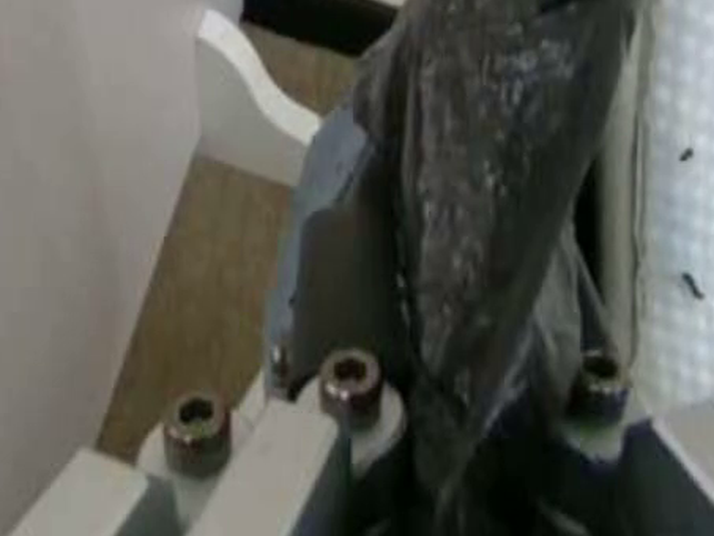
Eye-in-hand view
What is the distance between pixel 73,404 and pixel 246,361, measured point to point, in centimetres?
Around 13.6 cm.
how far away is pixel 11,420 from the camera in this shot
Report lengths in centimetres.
The camera is 35.0 cm from pixel 11,420.
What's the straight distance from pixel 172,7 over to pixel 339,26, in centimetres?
Straight line: 21.3 cm.
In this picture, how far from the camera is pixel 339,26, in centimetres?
Looks like 63.8 cm.
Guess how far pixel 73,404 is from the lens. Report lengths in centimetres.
It's roughly 42.8 cm from the lens.
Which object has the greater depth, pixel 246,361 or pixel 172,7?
Pixel 246,361 is more distant.
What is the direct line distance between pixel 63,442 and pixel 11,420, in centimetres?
Somewhere around 7.7 cm.
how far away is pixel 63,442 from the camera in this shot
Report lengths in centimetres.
42.4 cm or so.
